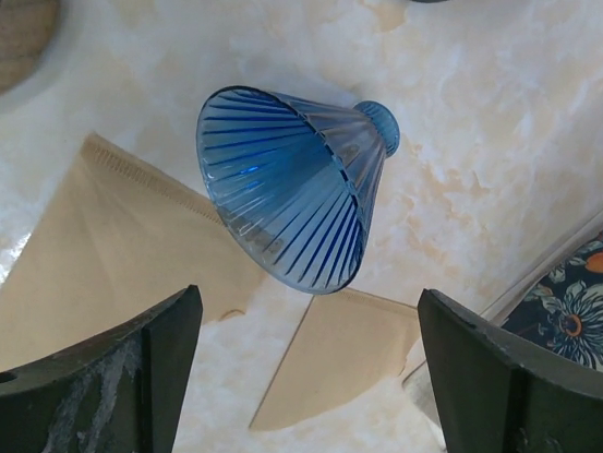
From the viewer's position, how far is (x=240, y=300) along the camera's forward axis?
24.7 centimetres

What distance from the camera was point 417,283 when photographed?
0.311m

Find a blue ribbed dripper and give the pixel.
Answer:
(293, 199)

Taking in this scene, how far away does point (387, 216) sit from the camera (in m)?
0.273

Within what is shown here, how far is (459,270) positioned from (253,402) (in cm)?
18.2

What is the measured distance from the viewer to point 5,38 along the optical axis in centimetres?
14.9

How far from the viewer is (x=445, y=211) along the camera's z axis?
295 millimetres

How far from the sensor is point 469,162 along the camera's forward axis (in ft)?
0.942

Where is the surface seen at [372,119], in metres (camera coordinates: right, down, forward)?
(0.034, -0.052, 0.207)

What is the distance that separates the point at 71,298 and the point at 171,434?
4.52 inches

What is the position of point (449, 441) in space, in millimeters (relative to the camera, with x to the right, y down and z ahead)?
(41, 59, 113)

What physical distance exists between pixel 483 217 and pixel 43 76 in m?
0.283

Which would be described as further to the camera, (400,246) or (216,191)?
(400,246)

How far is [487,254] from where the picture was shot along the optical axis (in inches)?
13.27

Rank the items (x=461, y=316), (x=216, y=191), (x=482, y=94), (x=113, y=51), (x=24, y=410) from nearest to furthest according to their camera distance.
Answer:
1. (x=24, y=410)
2. (x=461, y=316)
3. (x=113, y=51)
4. (x=216, y=191)
5. (x=482, y=94)

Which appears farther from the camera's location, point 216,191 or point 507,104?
point 507,104

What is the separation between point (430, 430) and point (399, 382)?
10.0 centimetres

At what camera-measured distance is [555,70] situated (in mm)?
290
